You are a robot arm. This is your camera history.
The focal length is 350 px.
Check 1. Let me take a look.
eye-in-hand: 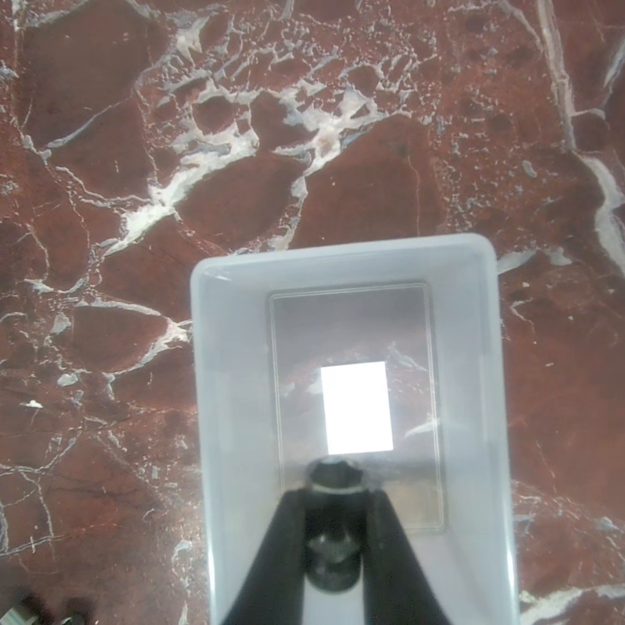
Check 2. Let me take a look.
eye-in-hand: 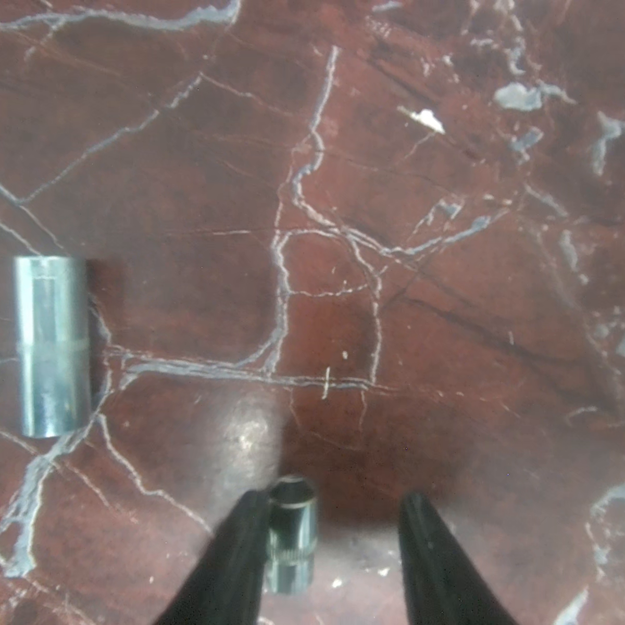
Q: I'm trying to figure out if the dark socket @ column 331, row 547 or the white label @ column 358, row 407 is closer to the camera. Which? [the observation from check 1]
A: the dark socket
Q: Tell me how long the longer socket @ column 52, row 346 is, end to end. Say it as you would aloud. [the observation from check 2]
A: two inches
